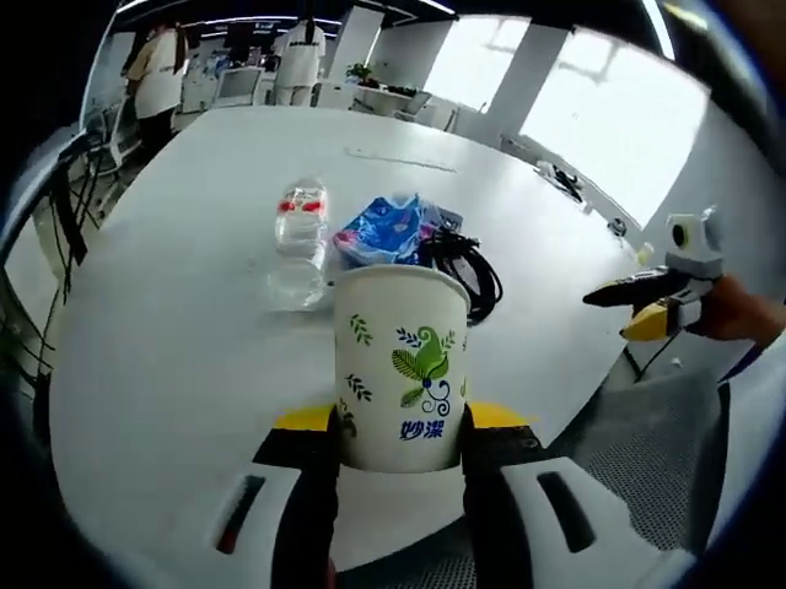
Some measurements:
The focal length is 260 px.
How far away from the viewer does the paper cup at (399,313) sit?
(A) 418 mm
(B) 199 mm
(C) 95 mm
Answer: C
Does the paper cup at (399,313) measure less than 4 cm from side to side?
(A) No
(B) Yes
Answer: A
